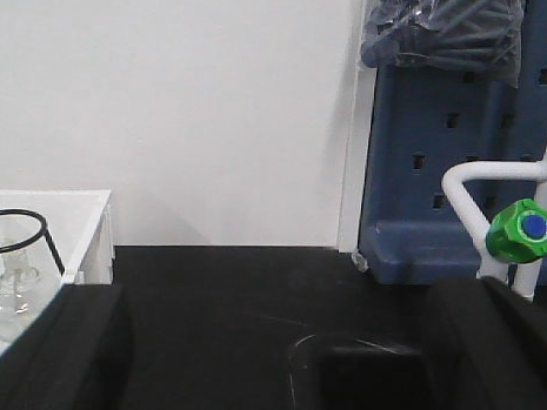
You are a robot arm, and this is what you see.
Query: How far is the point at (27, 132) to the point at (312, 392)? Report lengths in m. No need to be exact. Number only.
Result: 0.45
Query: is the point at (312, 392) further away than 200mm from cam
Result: yes
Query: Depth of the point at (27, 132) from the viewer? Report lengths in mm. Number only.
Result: 711
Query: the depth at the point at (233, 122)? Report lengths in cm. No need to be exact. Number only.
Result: 72
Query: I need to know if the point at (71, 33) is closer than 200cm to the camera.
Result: yes
